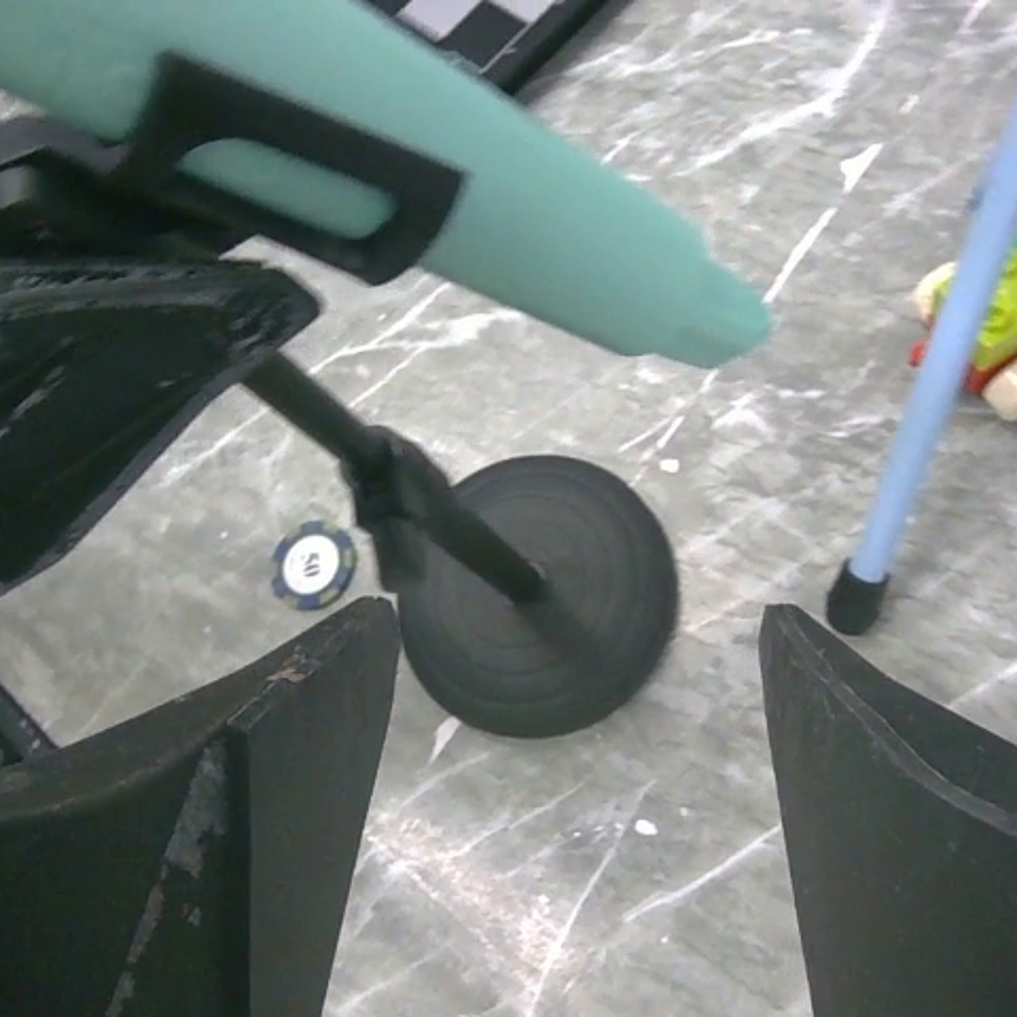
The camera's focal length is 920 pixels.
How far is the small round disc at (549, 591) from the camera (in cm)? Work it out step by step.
Actual size ≈ 11.3 cm
Opposite edges: (480, 727), (609, 475)
Size in pixels = √((609 - 480)² + (727 - 475)²) = 283 px
Distance = focal length · actual size / size in pixels = 920 · 11.3 / 283 = 36.7 cm
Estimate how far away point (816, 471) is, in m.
0.367
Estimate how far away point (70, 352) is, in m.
0.150
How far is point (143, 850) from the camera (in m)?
0.070
